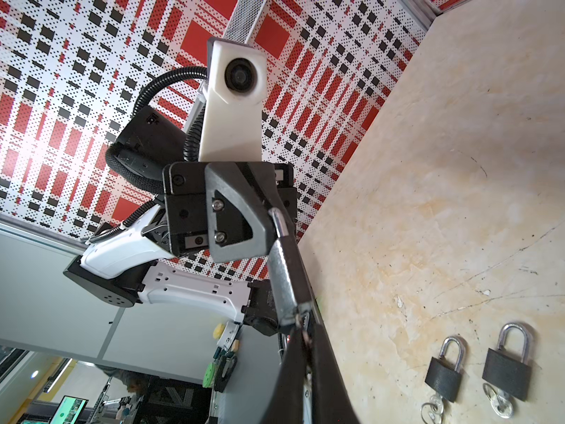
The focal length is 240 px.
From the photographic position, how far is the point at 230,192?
0.15m

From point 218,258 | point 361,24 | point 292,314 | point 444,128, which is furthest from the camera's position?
point 361,24

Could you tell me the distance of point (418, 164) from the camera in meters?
0.42

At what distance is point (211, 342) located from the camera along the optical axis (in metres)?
0.95

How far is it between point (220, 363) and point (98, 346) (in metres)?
0.44

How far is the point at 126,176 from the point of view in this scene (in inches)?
10.04

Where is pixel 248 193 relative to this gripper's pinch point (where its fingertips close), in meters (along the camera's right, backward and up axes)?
(-0.027, -0.046, 0.059)

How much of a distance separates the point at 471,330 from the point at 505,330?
3.4 centimetres

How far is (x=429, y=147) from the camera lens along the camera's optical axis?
417mm

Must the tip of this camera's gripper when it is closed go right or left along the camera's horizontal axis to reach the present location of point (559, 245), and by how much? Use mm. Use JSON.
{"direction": "right", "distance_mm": 265}

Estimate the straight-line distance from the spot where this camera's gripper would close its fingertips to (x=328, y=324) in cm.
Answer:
42.0

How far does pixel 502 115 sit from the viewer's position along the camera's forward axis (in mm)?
312

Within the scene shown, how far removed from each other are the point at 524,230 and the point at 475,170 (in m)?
0.11

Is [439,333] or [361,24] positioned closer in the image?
[439,333]

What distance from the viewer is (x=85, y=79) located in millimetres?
612

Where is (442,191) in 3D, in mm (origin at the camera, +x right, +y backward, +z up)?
(255, -354, 30)

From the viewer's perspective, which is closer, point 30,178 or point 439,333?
point 439,333

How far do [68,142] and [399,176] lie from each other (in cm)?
81.0

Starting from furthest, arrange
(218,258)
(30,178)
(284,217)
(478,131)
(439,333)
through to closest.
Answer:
(30,178), (478,131), (439,333), (218,258), (284,217)

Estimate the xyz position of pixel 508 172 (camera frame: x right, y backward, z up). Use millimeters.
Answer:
(289, -275, 47)

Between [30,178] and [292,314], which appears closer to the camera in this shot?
[292,314]

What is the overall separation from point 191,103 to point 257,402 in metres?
0.72

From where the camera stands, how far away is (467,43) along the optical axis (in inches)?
17.14

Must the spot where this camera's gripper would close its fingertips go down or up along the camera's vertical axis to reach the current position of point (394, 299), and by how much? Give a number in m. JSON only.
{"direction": "down", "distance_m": 0.078}

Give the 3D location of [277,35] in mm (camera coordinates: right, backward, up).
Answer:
(-12, -620, 435)

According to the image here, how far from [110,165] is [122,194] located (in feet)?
1.78

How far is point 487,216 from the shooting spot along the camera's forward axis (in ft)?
0.92
